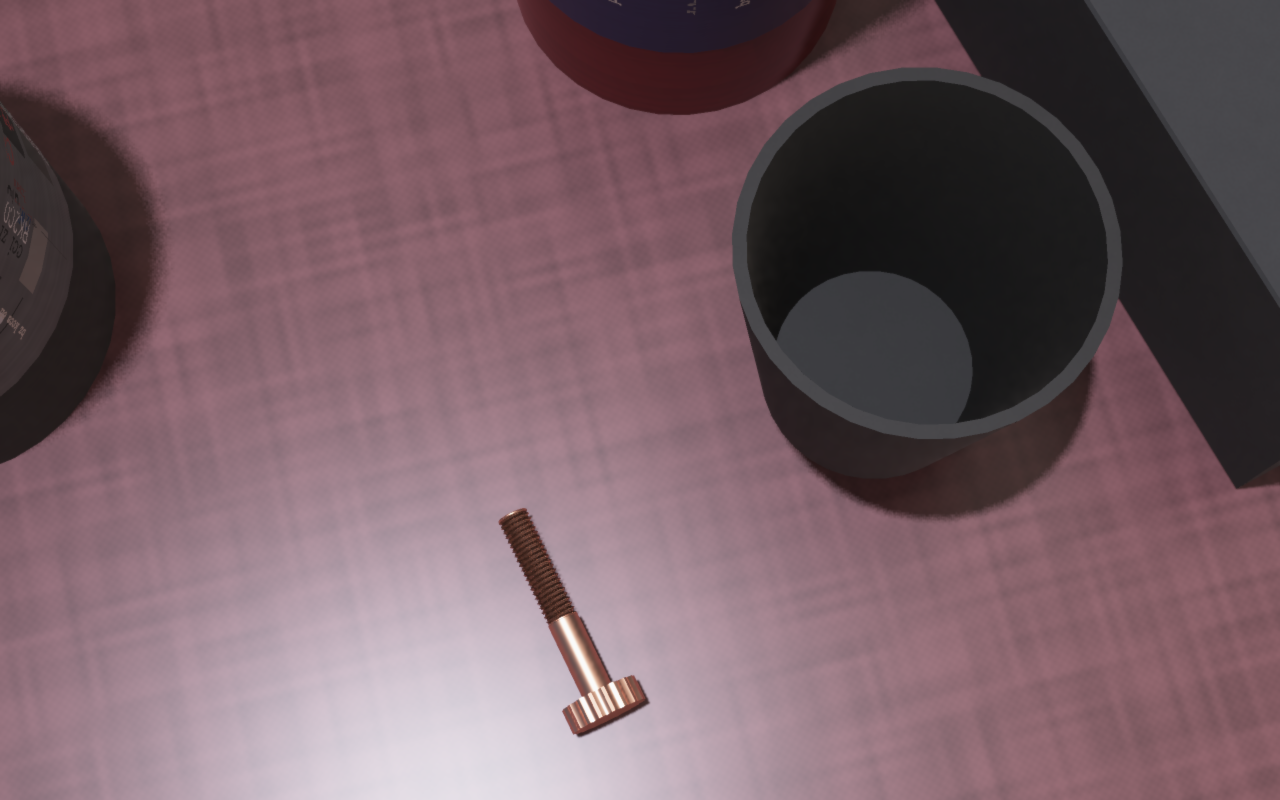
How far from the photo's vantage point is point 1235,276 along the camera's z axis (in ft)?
1.432

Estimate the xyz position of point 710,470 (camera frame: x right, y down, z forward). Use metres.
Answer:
(0.018, 0.018, 0.497)

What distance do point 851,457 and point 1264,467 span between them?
0.101 meters

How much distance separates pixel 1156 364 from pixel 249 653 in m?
0.238

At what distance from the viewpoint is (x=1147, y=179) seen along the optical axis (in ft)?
1.493

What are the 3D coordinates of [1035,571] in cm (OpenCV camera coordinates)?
(9.8, 4.2, 49.1)

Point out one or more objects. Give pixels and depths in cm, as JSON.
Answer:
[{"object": "bolt", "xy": [568, 632], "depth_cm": 47.3}]

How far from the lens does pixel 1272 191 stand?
16.89 inches

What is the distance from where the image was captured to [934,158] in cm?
44.7

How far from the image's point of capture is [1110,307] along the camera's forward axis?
0.405 m

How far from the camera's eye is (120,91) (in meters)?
0.520

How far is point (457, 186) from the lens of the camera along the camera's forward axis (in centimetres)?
51.4

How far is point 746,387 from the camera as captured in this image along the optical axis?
1.647 feet

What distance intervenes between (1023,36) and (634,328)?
120 mm

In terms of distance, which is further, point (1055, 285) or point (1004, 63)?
point (1004, 63)

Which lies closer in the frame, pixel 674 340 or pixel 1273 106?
pixel 1273 106

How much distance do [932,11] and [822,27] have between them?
32mm
